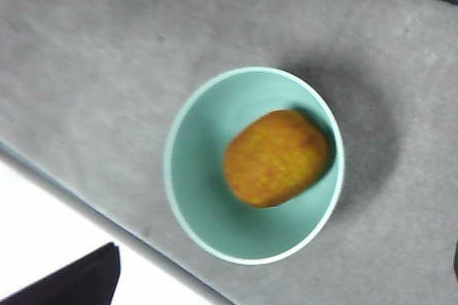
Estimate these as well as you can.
Prompt: Width of the golden fruit at (x=276, y=158) please.
Response: 68 mm

